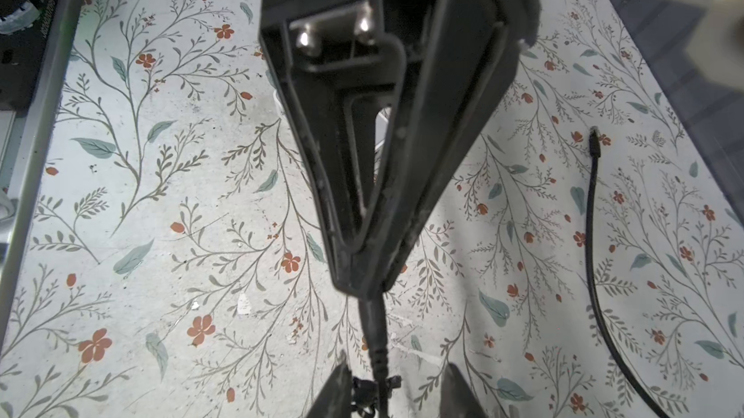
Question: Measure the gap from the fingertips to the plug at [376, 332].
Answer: 1.5 centimeters

